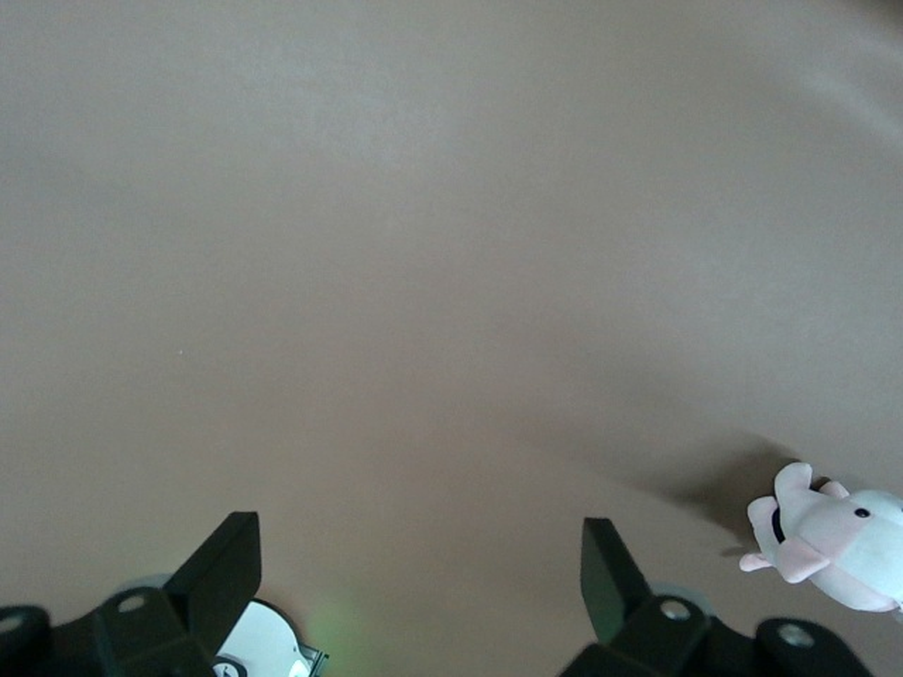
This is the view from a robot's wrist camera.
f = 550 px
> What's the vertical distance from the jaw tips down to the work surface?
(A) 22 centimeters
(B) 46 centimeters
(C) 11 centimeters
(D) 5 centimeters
B
